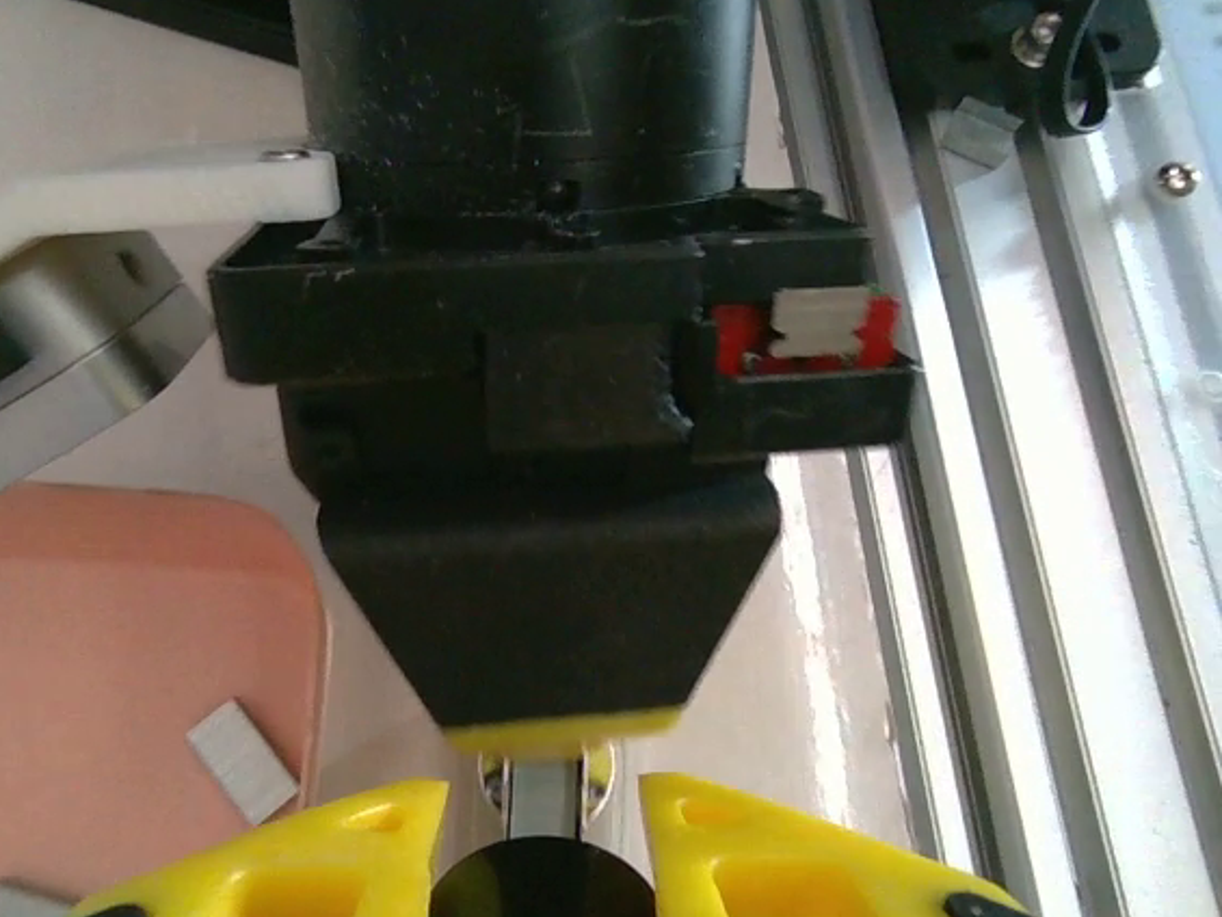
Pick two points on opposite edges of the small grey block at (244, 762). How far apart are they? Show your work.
Real size ≈ 1.2 cm
Edges: (219, 781), (268, 745)
Size in pixels = √((268 - 219)² + (781 - 745)²) = 61 px
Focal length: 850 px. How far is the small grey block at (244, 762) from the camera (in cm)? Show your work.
Distance from the camera = focal length · real size / size in pixels = 850 · 1.2 / 61 = 16.7 cm
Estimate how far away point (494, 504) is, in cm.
9.2
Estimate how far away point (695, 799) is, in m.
0.081
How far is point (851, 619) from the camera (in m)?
0.194
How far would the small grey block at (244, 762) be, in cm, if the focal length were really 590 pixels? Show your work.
Distance from the camera = focal length · real size / size in pixels = 590 · 1.2 / 61 = 11.6 cm
